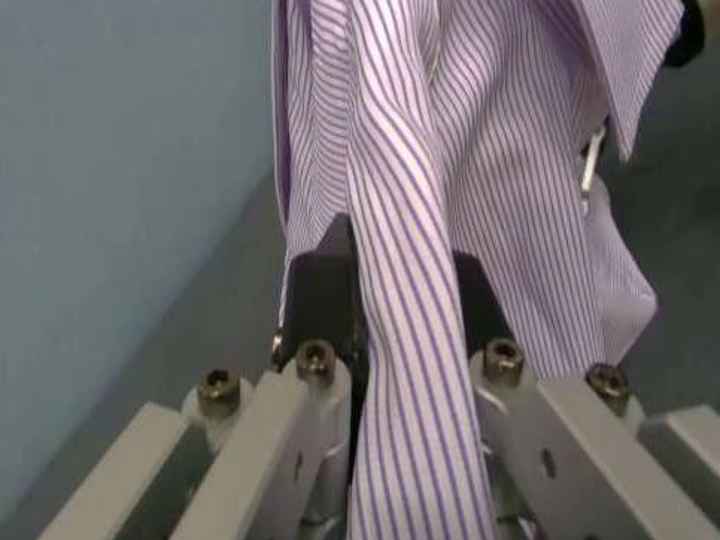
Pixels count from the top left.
Q1. Give a pixel on the shirt, and its distance along the optical axis in inches.
A1. (452, 117), 6.8 inches

Q2. What distance is the spot at pixel (140, 57) from the camera at (inches)? Leave out the unit.
A2. 22.2

